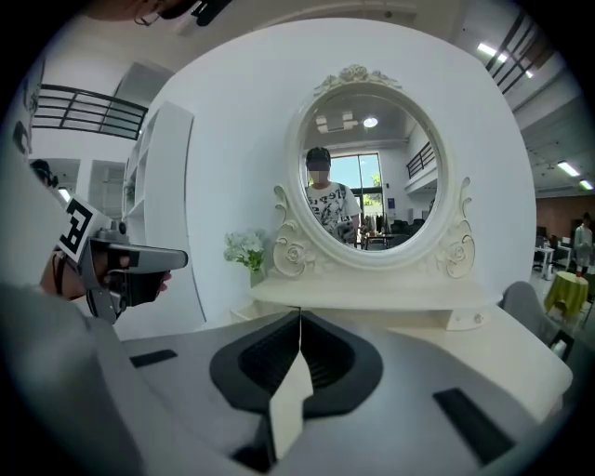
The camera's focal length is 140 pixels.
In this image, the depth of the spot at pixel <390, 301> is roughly 0.285 m.
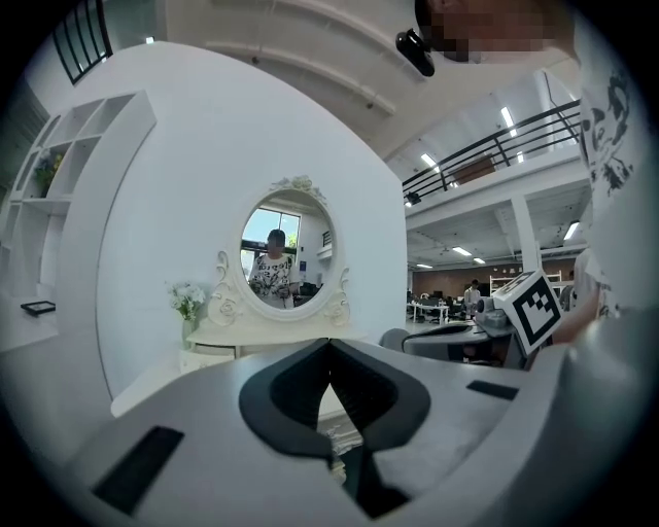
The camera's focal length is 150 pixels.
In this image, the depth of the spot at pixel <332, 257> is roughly 0.829 m.
